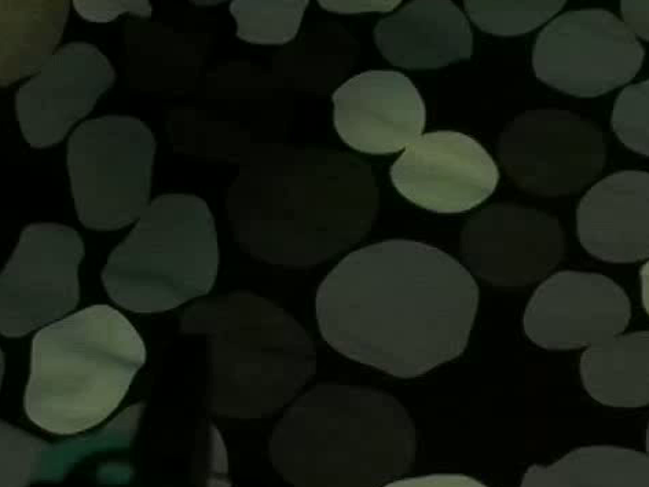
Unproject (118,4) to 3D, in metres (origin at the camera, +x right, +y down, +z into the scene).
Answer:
(-0.129, -0.150, 0.633)

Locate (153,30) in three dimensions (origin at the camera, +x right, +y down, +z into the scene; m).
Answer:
(-0.104, -0.129, 0.612)

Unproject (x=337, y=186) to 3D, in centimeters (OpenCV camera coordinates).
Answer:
(0.7, -3.1, 55.5)

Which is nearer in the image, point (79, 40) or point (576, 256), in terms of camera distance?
point (576, 256)

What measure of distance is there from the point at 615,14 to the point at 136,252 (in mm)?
294

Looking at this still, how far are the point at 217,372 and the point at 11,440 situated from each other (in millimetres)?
138

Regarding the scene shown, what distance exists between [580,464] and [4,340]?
35.2cm

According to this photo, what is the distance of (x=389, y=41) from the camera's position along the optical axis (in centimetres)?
55.7

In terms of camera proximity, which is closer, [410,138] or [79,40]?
[410,138]

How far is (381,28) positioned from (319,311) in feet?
0.525

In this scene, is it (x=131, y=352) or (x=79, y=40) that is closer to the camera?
(x=131, y=352)

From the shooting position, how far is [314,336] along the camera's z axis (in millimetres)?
562

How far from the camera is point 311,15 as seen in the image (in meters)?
0.575

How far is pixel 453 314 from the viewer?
55.5cm

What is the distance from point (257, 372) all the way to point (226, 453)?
2.06 inches

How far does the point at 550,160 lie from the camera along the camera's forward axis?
0.539 metres

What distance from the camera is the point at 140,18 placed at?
620 millimetres

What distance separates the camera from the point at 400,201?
54.8cm

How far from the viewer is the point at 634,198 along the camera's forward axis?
1.772ft

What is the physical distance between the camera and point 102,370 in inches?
22.80

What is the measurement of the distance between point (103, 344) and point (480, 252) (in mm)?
222
